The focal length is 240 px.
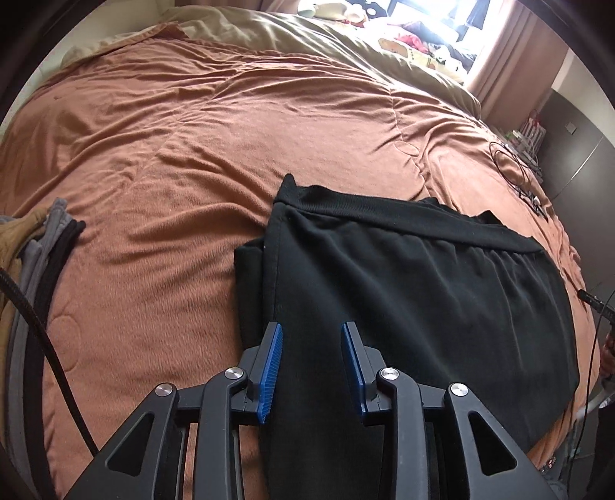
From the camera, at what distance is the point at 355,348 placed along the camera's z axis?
0.094 metres

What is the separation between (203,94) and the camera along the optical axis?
341 millimetres

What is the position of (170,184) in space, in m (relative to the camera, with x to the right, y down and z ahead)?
(-0.151, -0.090, 0.216)

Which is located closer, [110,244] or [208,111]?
[110,244]

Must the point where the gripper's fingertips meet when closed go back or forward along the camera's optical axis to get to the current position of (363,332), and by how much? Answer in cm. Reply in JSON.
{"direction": "forward", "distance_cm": 2.8}

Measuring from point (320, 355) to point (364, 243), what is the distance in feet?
0.350

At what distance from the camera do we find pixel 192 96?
0.331 m

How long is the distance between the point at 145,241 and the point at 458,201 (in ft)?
1.404

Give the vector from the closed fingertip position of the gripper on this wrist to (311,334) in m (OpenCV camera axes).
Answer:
(0.002, 0.009, 0.017)

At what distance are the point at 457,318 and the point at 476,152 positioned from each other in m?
0.558

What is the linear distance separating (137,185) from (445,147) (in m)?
0.590

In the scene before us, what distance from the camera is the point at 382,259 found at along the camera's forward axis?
198 millimetres

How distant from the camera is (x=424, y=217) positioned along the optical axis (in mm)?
245

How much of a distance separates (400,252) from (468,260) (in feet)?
0.334

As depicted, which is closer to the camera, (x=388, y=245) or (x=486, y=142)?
(x=388, y=245)

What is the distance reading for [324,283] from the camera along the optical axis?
17.1 centimetres

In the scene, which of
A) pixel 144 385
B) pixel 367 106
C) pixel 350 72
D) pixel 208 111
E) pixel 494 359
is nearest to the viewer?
pixel 144 385

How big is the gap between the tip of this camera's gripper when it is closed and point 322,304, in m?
0.031

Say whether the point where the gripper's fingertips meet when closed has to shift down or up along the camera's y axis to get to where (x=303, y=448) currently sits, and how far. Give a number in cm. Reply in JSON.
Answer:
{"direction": "down", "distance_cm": 7.4}

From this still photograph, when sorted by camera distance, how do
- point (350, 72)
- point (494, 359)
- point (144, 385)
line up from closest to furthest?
point (144, 385) → point (494, 359) → point (350, 72)

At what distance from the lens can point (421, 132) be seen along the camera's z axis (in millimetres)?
421

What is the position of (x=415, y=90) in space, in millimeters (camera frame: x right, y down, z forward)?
(404, -668, 645)

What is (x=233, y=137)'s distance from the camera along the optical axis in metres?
0.283

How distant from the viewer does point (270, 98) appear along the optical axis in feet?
1.221

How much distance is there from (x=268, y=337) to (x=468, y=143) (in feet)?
2.285

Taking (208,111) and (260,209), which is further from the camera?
(208,111)

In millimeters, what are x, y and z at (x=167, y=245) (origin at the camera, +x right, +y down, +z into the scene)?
(-121, -19, 178)
